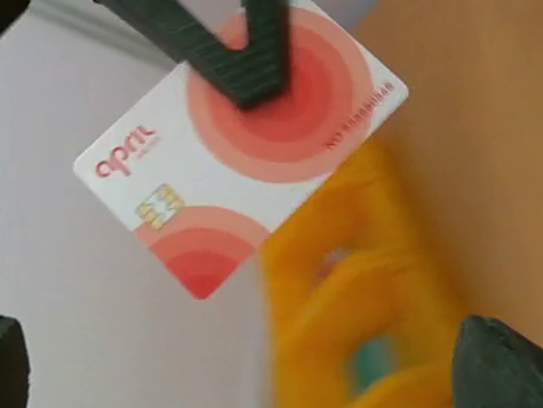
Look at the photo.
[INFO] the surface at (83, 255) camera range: 775 mm.
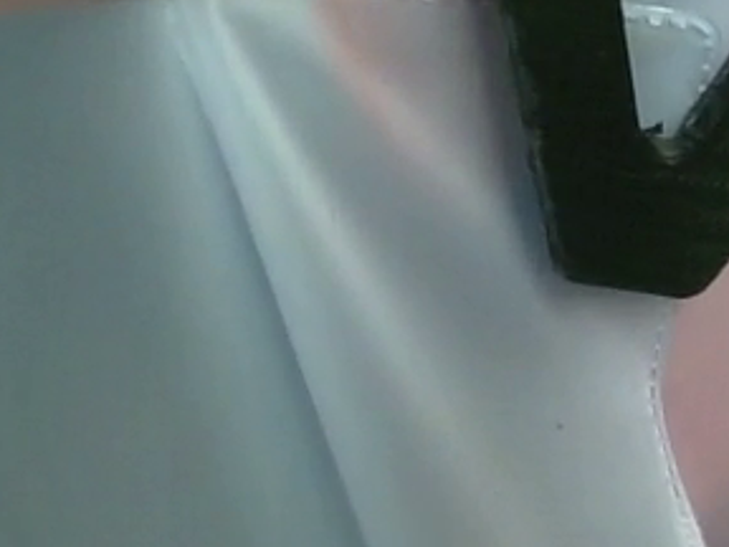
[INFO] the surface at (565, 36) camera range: 80 mm.
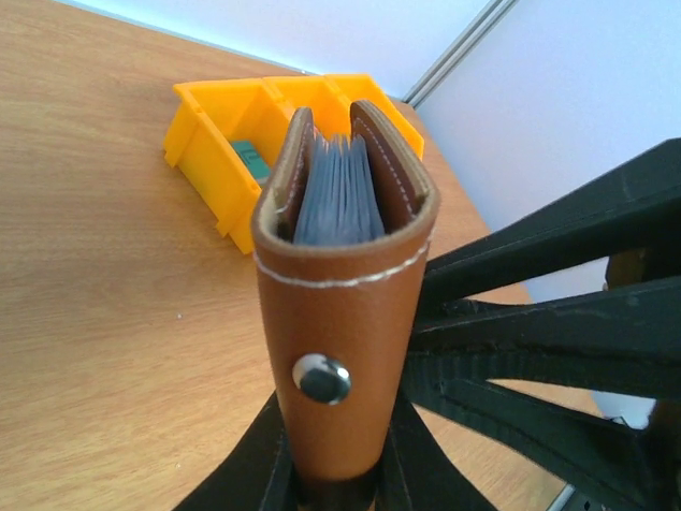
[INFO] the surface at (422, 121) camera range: 918 mm.
